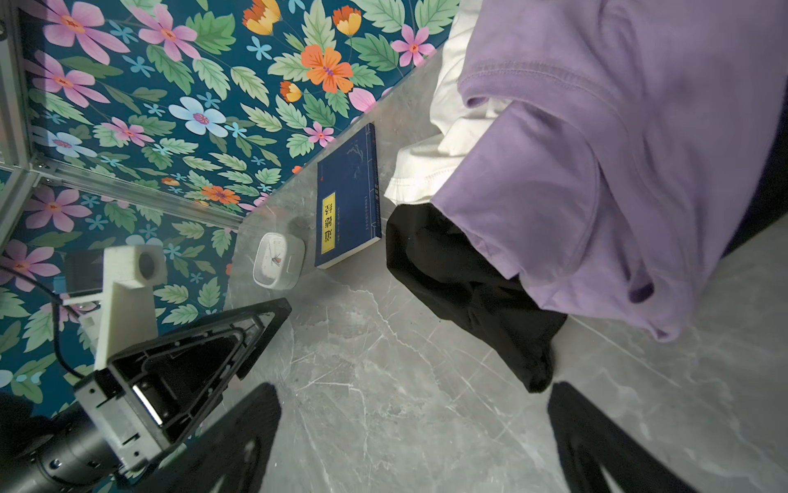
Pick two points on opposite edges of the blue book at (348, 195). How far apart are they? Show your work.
Physical size ~ 18.8 cm
Endpoints: (348, 256), (349, 138)
Size in pixels = sqrt((349 - 348)**2 + (256 - 138)**2) = 118 px
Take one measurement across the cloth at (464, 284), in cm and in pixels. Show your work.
Physical size ~ 17.1 cm
Endpoints: (387, 222), (551, 356)
Size in pixels = sqrt((551 - 387)**2 + (356 - 222)**2) = 212 px
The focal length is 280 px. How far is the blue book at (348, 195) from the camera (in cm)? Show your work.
Depth = focal length * physical size / size in pixels = 280 * 18.8 / 118 = 44.6 cm
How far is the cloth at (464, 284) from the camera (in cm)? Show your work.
Depth = focal length * physical size / size in pixels = 280 * 17.1 / 212 = 22.6 cm
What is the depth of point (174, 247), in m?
0.733
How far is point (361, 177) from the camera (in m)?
0.406
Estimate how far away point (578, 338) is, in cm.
19.2
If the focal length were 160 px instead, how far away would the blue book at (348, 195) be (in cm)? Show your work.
Depth = focal length * physical size / size in pixels = 160 * 18.8 / 118 = 25.5 cm
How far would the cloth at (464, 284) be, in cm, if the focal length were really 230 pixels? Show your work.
Depth = focal length * physical size / size in pixels = 230 * 17.1 / 212 = 18.6 cm
